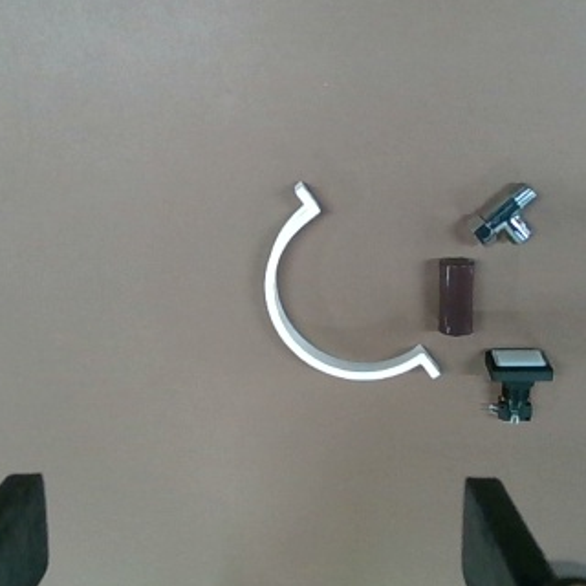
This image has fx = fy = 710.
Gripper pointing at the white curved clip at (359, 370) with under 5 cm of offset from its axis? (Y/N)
N.
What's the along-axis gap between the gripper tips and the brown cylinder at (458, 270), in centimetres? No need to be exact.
42
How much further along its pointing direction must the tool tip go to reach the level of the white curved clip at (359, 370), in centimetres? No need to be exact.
44
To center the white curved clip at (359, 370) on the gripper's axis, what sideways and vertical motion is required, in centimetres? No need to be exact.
right: 6 / down: 8
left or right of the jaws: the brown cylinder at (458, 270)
right
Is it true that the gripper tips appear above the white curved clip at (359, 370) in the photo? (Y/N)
N.
